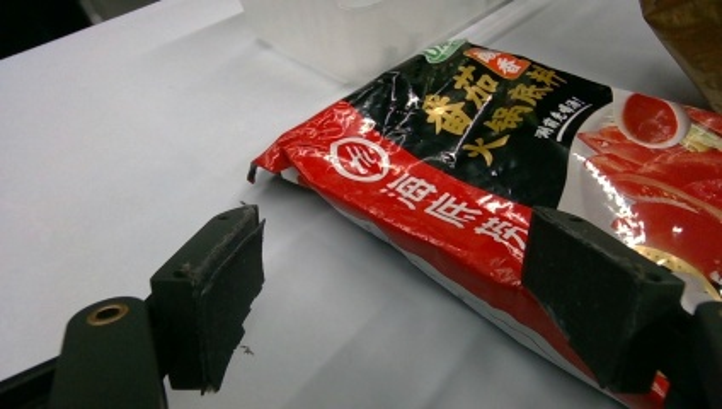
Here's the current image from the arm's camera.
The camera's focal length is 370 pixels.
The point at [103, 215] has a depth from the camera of 18.3 cm.
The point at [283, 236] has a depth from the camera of 16.7 cm.
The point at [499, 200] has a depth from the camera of 14.1 cm.
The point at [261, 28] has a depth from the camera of 26.4 cm.
